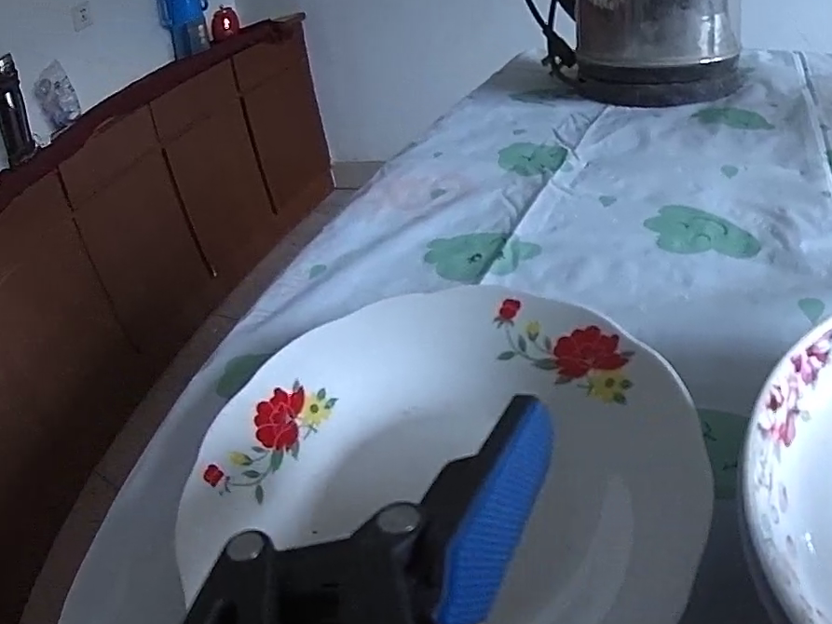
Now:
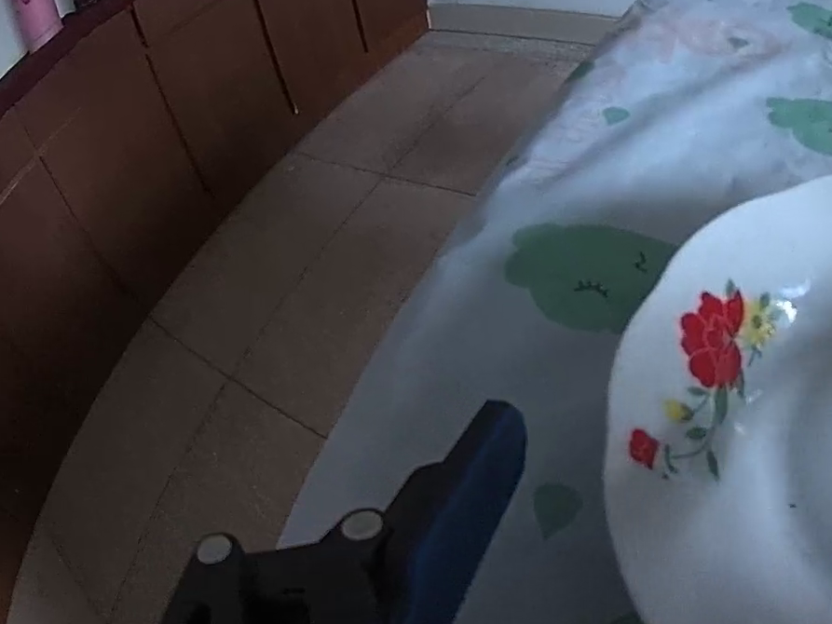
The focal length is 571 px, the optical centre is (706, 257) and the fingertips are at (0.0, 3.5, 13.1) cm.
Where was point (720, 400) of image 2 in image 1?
[276, 457]
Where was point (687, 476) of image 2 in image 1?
[238, 497]
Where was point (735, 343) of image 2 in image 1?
[294, 422]
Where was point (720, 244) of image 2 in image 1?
[294, 356]
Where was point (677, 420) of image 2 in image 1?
[239, 464]
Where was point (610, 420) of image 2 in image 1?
[198, 459]
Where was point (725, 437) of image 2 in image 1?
[274, 480]
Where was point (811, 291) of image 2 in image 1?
[361, 385]
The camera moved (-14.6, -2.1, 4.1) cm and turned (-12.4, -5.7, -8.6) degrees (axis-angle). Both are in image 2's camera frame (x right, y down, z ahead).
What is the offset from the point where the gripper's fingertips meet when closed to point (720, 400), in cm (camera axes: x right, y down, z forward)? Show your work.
Same point in image 1: (276, 457)
Lens distortion: too large to triangulate
Depth ≈ 13.4 cm
Right of the camera = (x − centre x) × depth / focal length = (720 − 706) × 13.4 / 571 = 0.3 cm
Down from the camera = (y − centre y) × depth / focal length = (400 − 257) × 13.4 / 571 = 3.4 cm
Offset = (right, down, depth) − fingertips = (0.3, 3.4, 13.4) − (0.0, 3.5, 13.1) = (0.3, -0.1, 0.3) cm
Would the fingertips close on that exact spot? yes
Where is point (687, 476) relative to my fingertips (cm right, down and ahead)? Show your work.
Same point in image 1: (238, 497)
Lens distortion: too large to triangulate
Depth ≈ 11.5 cm
Right of the camera ≈ -0.4 cm
Down from the camera ≈ 4.6 cm
Offset = (right, down, depth) − fingertips = (-0.4, 4.6, 11.5) − (0.0, 3.5, 13.1) = (-0.4, 1.1, -1.6) cm
Would the fingertips close on that exact spot? yes
